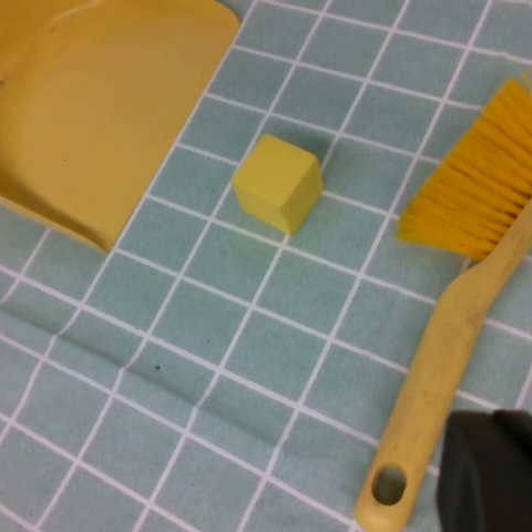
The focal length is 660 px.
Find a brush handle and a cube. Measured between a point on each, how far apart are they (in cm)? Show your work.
Brush handle: pixel (440, 365), depth: about 31.5 cm
Cube: pixel (279, 183), depth: about 35.0 cm
Difference in the image plane: about 11.6 cm
Depth difference = 35.0 - 31.5 = 3.5 cm
Distance = sqrt(difference in the image plane^2 + depth difference^2) = sqrt(11.6^2 + 3.5^2) = 12.1 cm
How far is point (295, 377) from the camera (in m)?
0.346
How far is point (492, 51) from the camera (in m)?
0.389
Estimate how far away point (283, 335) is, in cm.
35.6
